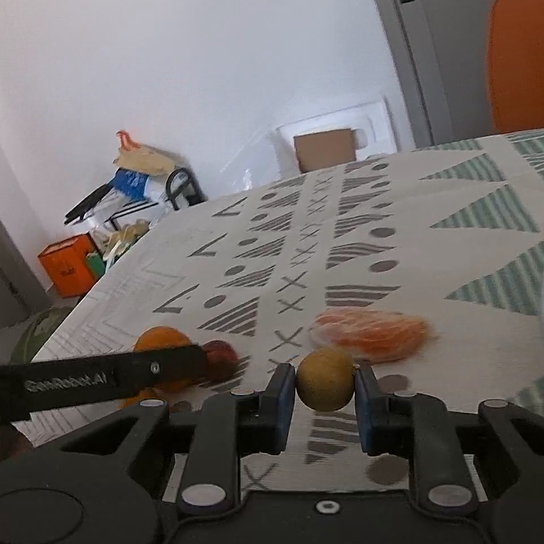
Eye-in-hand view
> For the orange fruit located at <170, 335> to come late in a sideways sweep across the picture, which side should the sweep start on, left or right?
right
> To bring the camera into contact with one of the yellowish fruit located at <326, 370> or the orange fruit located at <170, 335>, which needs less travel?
the yellowish fruit
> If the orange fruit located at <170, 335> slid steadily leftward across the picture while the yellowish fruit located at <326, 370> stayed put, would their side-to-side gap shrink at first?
no
